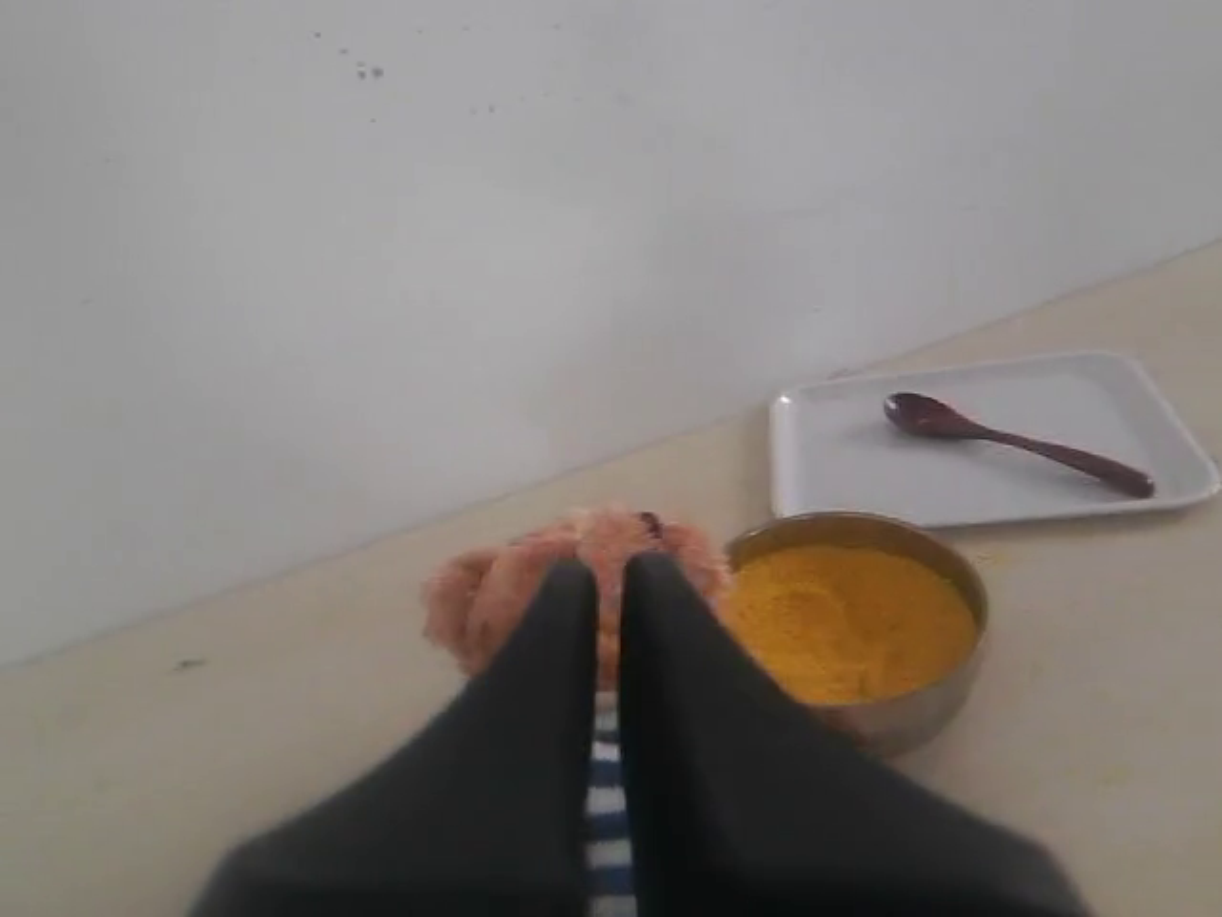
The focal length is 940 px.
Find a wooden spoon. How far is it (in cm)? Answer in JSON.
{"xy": [919, 415], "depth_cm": 69.6}
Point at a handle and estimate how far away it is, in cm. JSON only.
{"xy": [1114, 472], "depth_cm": 59.2}
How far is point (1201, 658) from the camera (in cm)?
46.7
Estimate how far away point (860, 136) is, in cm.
70.2
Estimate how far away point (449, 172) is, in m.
0.623
